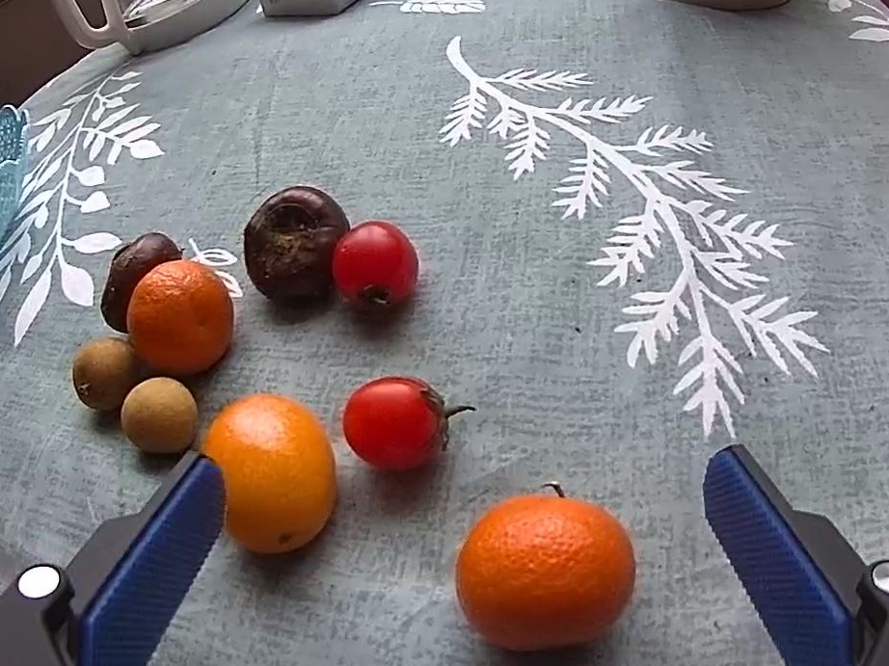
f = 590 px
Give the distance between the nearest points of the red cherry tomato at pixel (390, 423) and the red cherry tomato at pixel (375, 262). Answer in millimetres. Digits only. 39
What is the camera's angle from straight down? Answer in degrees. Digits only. 40
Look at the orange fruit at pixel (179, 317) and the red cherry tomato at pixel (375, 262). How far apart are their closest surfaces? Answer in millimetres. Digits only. 38
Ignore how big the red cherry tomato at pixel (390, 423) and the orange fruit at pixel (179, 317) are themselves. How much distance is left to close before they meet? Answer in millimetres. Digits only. 63
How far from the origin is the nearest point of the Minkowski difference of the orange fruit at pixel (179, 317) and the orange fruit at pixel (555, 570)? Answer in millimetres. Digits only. 117
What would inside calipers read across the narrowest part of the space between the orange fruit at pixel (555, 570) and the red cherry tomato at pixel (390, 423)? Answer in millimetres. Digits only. 35
